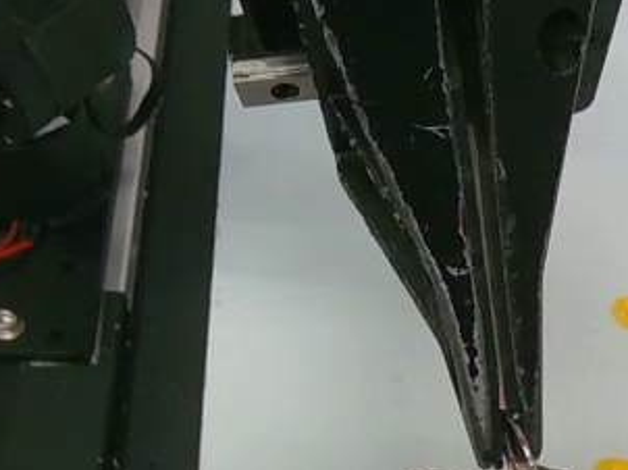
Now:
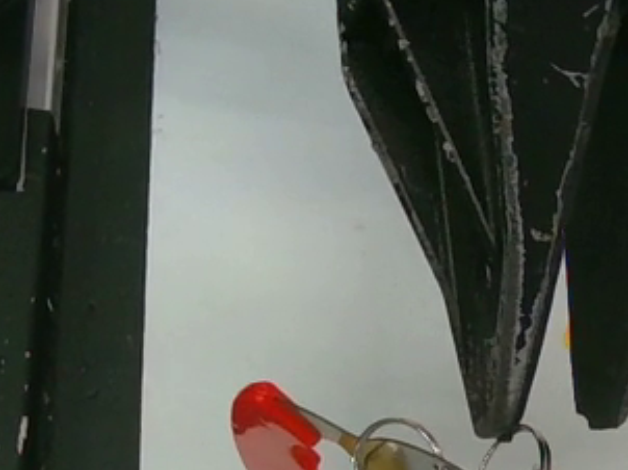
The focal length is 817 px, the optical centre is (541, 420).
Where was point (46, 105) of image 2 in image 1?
[121, 287]
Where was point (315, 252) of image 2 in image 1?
[355, 405]
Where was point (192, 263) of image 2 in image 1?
[243, 420]
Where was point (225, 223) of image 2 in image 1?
[274, 382]
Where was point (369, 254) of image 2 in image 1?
[405, 404]
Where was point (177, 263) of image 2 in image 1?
[230, 420]
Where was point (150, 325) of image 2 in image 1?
out of view
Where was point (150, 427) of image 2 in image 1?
out of view
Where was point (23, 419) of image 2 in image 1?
out of view
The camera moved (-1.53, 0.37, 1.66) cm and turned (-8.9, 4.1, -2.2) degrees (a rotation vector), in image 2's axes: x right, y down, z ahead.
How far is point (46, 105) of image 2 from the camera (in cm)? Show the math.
Same point in image 1: (121, 287)
Lens distortion: too large to triangulate
Estimated depth ~ 35.9 cm
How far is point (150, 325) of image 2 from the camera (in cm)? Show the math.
Same point in image 1: out of view, so can't triangulate
Estimated depth ~ 35.3 cm
